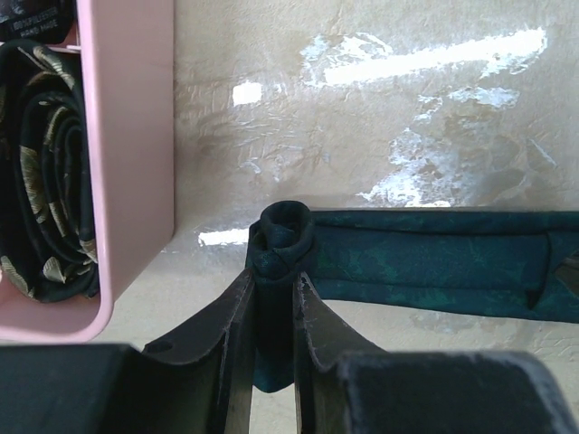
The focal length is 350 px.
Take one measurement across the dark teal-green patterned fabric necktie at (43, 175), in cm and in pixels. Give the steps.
Physical size ≈ 11.0 cm
Edge pixels: (35, 42), (51, 301)
Apparent size = √((51 - 35)² + (301 - 42)²) = 259 px
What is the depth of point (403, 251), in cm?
20.0
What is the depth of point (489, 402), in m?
0.031
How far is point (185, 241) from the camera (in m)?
0.221
